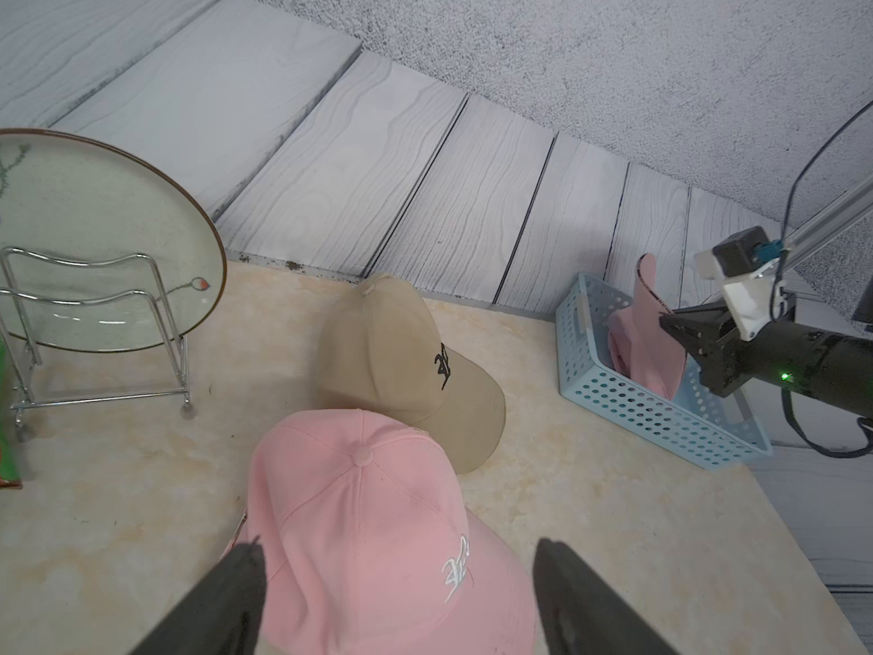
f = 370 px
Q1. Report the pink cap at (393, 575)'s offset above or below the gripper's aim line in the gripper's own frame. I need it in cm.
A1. down 14 cm

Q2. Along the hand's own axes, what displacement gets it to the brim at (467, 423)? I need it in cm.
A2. right 9 cm, down 19 cm and forward 29 cm

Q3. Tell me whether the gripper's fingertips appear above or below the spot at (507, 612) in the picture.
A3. above

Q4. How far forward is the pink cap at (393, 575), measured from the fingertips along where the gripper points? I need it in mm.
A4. ~85 mm

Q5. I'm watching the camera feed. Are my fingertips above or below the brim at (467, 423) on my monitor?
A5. below

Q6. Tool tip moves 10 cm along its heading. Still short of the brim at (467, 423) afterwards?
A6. yes

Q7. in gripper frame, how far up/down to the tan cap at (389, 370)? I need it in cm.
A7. down 9 cm

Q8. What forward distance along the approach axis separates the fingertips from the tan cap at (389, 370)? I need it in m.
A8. ~0.24 m

